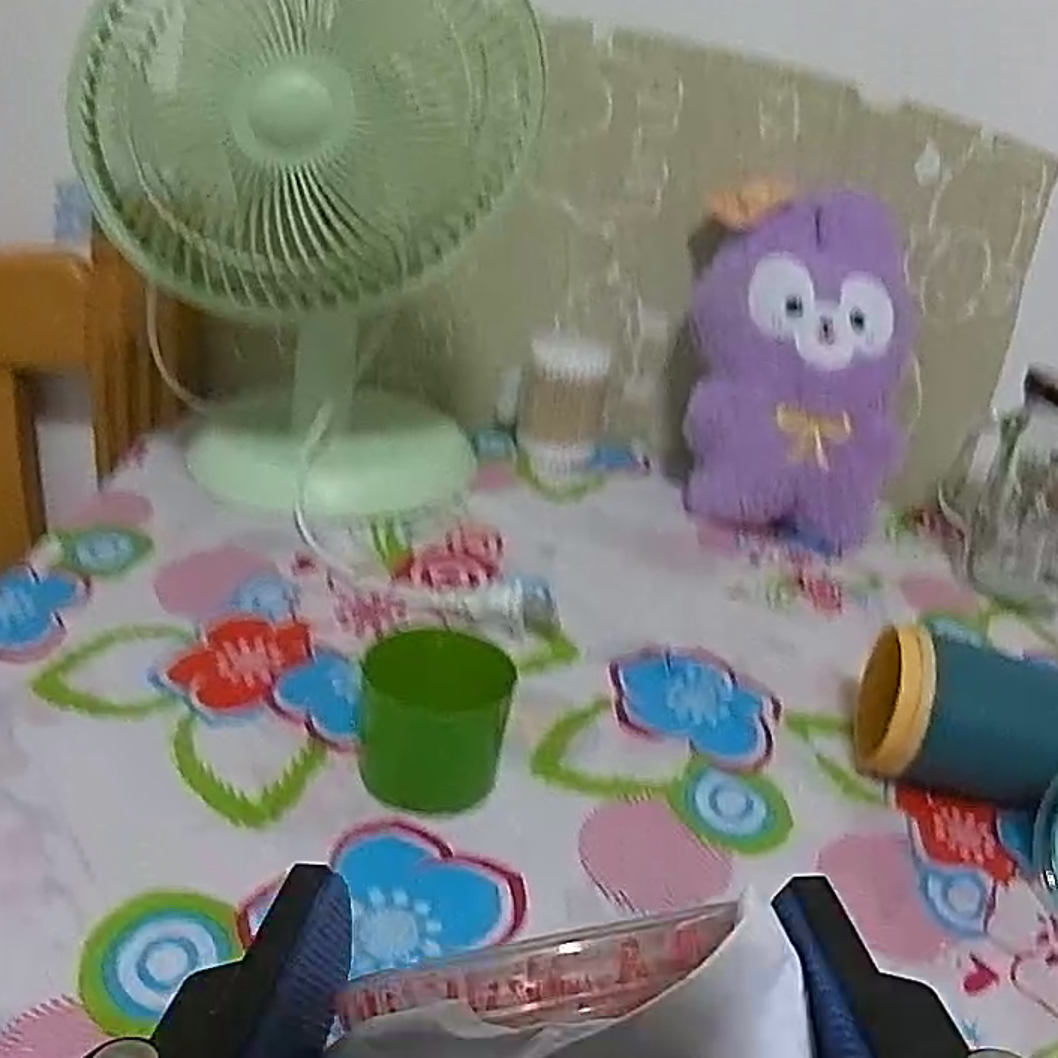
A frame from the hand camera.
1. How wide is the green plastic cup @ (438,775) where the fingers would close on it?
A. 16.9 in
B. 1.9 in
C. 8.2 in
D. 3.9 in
B
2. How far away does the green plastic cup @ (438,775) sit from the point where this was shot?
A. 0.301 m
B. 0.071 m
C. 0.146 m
A
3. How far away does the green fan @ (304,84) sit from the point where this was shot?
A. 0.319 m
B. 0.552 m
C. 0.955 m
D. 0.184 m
A
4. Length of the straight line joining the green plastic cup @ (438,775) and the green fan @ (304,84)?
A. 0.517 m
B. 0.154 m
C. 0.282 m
C
